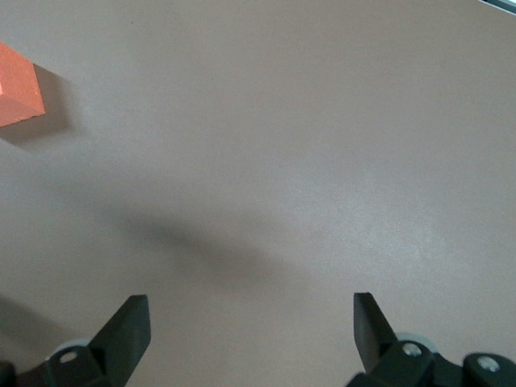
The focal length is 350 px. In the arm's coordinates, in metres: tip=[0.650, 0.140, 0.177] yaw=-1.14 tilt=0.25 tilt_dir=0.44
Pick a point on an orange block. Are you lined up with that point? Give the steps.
Orange block: pixel (13, 90)
Where the gripper would land: (263, 258)
Offset right in the picture ~ -0.230 m
Offset up in the picture ~ 0.160 m
Picture right, in the arm's axes = (cos(yaw), sin(yaw)) = (cos(-1.14), sin(-1.14)) = (0.418, -0.909)
Picture up, in the arm's axes = (-sin(yaw), cos(yaw)) = (0.909, 0.418)
Move = offset right * picture right + offset up * picture up = -0.230 * (0.418, -0.909) + 0.160 * (0.909, 0.418) = (0.049, 0.276) m
New position = tip + move = (0.650, 0.140) + (0.049, 0.276) = (0.699, 0.416) m
Distance to move = sqrt(0.049**2 + 0.276**2) = 0.280 m
Lined up (within 0.02 m)? 0.280 >= 0.02, so no
